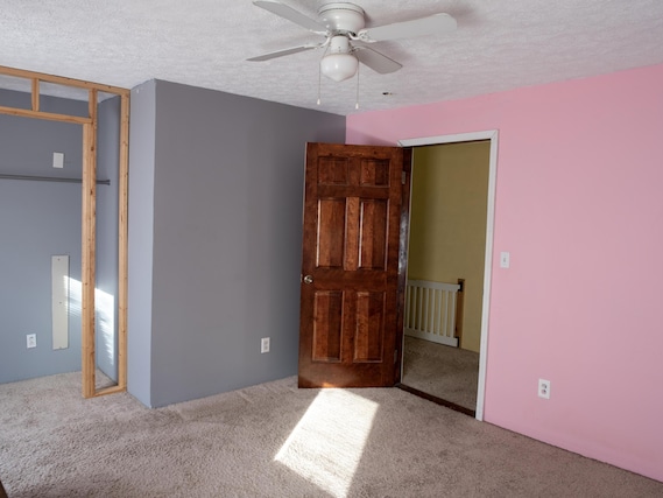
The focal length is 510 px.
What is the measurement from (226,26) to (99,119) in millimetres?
2298

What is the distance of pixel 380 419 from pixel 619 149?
221 cm

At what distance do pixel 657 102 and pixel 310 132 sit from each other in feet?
7.91

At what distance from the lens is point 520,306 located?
3.34 metres

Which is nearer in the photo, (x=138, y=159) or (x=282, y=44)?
(x=282, y=44)

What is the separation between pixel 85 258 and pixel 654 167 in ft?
11.7

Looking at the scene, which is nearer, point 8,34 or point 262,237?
point 8,34

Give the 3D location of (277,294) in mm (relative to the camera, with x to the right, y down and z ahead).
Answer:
(-436, 369, 4126)

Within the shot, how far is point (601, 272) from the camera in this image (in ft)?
9.78

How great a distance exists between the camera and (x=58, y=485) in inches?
97.8

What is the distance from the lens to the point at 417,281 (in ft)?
18.6

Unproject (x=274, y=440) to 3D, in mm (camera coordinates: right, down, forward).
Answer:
(-348, 1160, 3085)

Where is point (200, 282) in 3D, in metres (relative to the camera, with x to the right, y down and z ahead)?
(-0.94, 0.24, 3.64)

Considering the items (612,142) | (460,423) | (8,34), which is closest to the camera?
(8,34)

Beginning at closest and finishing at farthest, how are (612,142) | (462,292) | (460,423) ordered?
(612,142), (460,423), (462,292)

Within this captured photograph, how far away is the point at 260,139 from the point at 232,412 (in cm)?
200

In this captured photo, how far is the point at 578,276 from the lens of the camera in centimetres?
307

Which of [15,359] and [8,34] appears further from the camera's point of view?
[15,359]

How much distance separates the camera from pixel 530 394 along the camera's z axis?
3296 millimetres

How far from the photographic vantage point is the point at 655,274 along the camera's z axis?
110 inches

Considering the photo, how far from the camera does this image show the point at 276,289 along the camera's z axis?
4.12 metres

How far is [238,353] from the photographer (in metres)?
3.90

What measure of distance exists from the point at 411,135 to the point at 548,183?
46.0 inches
